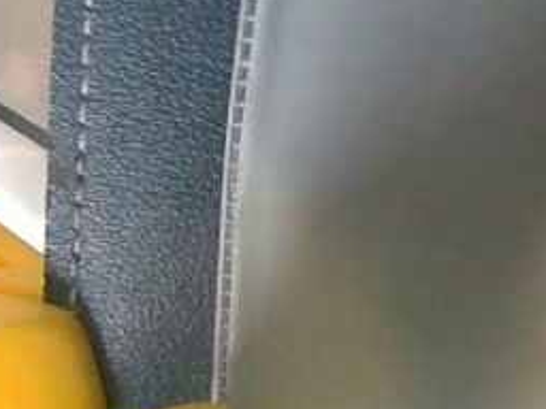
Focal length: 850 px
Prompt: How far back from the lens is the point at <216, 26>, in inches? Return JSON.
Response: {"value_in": 3}

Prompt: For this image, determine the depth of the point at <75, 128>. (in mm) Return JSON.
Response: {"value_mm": 86}

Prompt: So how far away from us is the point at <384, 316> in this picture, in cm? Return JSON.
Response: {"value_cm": 9}

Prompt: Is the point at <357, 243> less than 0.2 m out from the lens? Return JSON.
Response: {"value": true}

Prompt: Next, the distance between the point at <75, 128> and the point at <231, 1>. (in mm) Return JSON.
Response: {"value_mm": 20}

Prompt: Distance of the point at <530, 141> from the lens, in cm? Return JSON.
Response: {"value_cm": 8}

